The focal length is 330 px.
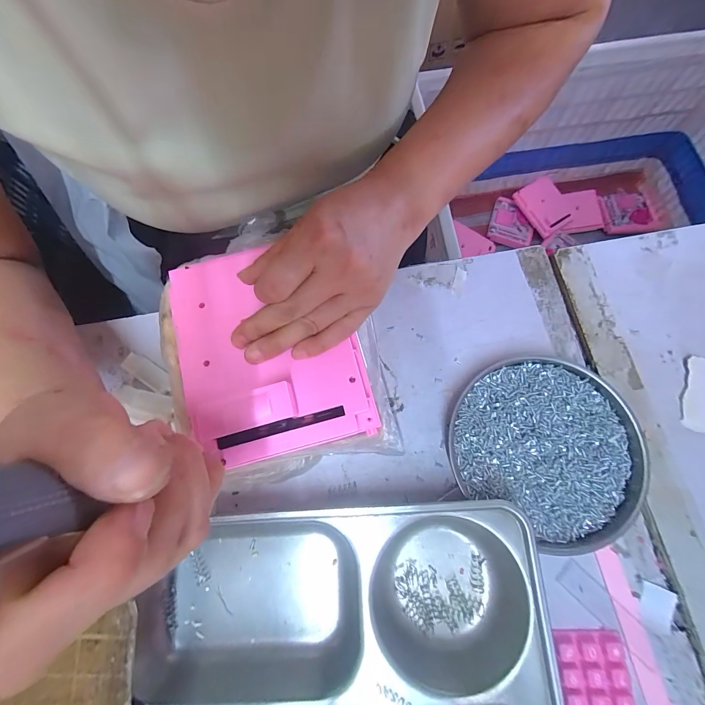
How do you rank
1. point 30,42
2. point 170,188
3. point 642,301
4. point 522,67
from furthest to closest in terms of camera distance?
point 642,301 → point 522,67 → point 170,188 → point 30,42

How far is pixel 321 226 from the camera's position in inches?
7.63

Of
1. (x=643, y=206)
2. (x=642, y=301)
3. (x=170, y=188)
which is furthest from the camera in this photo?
(x=643, y=206)

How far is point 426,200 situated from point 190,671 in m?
0.37

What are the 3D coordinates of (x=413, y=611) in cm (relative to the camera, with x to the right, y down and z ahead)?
(4.4, 18.5, 23.8)

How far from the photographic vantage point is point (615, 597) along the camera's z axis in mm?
237

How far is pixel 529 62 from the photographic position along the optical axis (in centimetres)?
24.6

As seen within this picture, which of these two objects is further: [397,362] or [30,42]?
[397,362]

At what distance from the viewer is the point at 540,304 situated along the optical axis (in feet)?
0.98

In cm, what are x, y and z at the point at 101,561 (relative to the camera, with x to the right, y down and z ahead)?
(-6.6, 5.5, 8.7)

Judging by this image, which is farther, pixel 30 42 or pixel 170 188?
pixel 170 188

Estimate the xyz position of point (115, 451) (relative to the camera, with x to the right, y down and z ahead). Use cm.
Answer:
(-6.9, 2.9, 9.8)

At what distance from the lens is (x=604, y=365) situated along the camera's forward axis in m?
0.27

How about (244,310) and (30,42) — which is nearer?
(30,42)

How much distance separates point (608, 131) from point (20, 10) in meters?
1.26

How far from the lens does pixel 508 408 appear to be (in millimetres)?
268

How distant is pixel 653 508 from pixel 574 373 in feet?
0.36

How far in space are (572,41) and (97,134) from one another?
1.080 feet

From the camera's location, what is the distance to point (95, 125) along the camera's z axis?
17.8 cm

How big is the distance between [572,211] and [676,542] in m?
1.05

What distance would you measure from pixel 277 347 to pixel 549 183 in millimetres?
1132

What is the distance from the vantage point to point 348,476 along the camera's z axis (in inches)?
10.51

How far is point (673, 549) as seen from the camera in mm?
239
